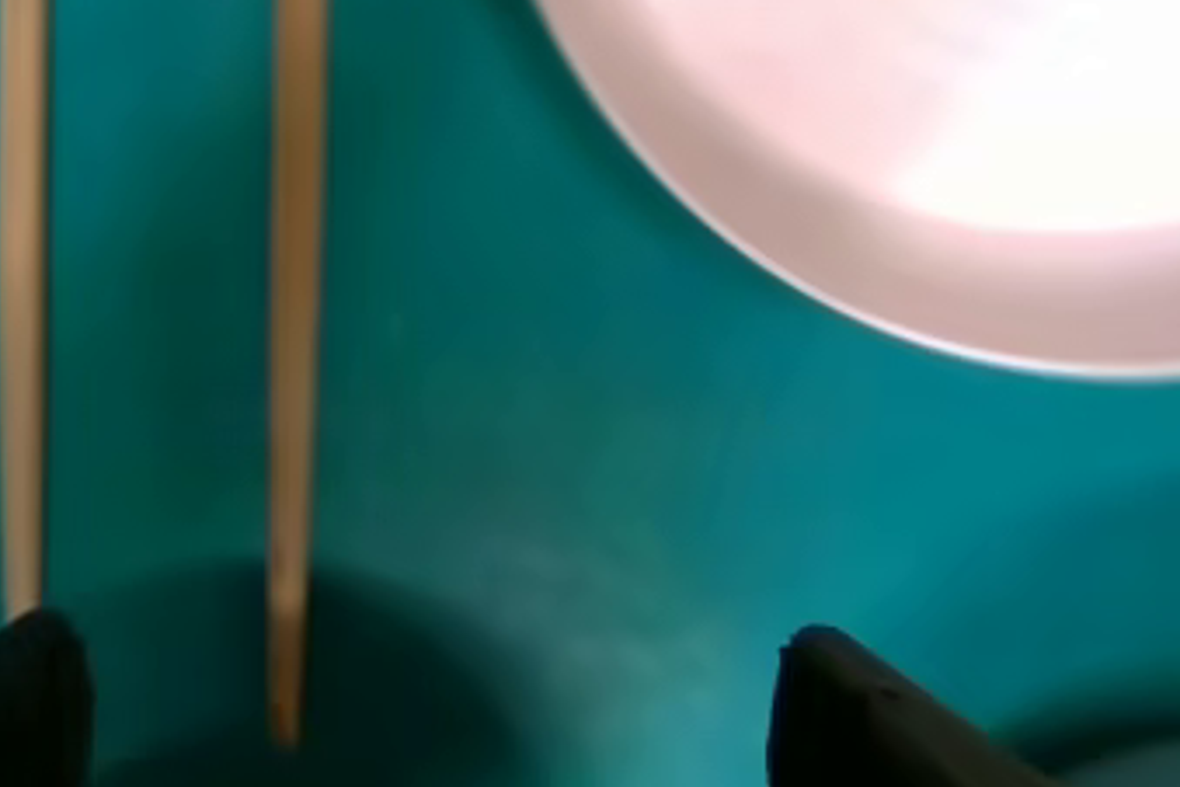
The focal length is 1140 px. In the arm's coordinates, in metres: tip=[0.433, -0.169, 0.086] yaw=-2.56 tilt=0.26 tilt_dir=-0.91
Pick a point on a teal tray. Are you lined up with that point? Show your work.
Teal tray: at (659, 468)
Going straight down, the gripper lands at: (441, 381)
Error right in the image ≈ 0.035 m
Error up in the image ≈ -0.014 m
Image right, in the arm's axes = (cos(yaw), sin(yaw)) = (cos(-2.56), sin(-2.56)) = (-0.836, -0.549)
Image up, in the arm's axes = (-sin(yaw), cos(yaw)) = (0.549, -0.836)
Move = error right * image right + error up * image up = 0.035 * (-0.836, -0.549) + (-0.014) * (0.549, -0.836) = (-0.037, -0.008) m
Goal = tip + move = (0.433, -0.169) + (-0.037, -0.008) = (0.396, -0.177) m
Distance to move = sqrt((-0.037)^2 + (-0.008)^2) = 0.038 m
Lined up (within 0.02 m)? 0.038 >= 0.02, so no
